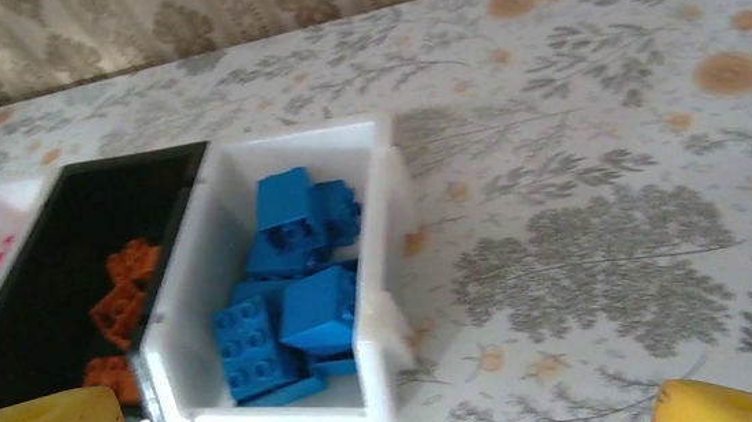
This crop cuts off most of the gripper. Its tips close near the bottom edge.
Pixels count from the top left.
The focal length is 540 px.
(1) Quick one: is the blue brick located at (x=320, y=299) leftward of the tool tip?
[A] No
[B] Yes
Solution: [B] Yes
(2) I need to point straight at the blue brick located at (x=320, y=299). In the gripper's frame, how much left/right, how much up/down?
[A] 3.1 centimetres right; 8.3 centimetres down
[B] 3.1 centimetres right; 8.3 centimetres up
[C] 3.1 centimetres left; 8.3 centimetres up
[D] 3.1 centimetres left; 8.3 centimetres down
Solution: [D] 3.1 centimetres left; 8.3 centimetres down
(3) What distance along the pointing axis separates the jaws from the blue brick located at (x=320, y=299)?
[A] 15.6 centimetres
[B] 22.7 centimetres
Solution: [A] 15.6 centimetres
